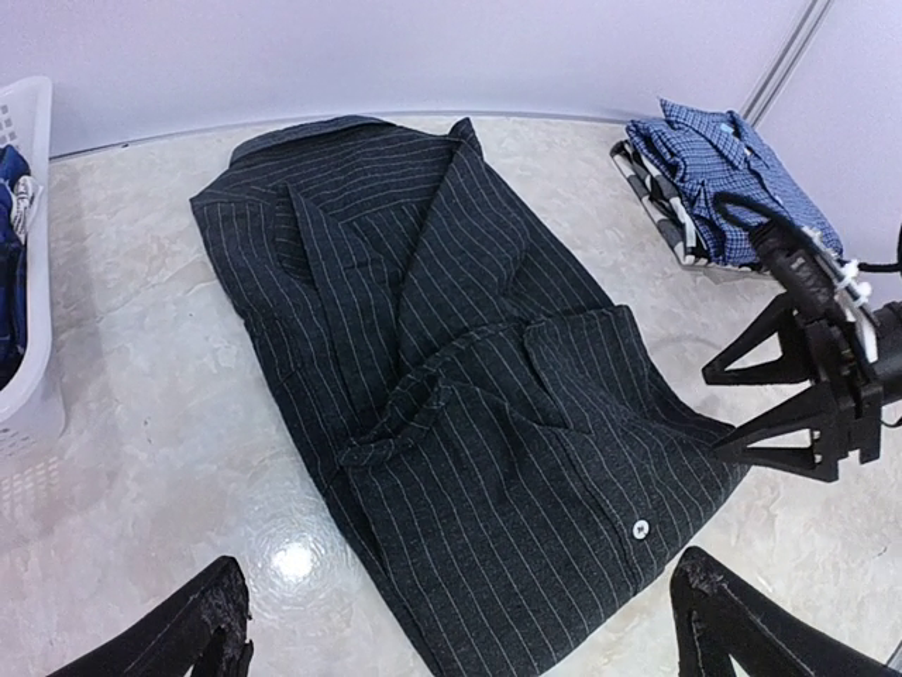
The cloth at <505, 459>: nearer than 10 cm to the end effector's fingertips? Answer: No
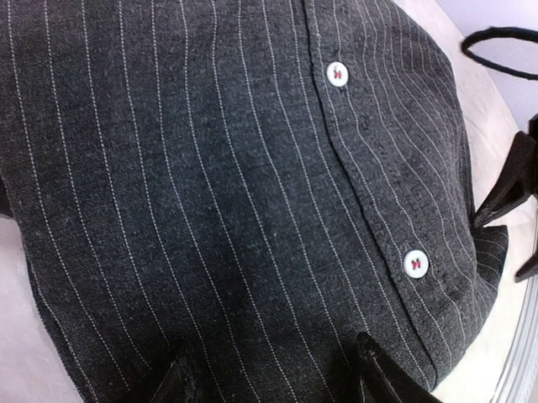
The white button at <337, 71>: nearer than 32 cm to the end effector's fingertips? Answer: Yes
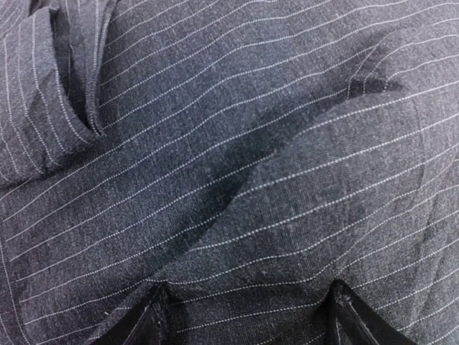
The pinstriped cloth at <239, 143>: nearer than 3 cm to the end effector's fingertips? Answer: No
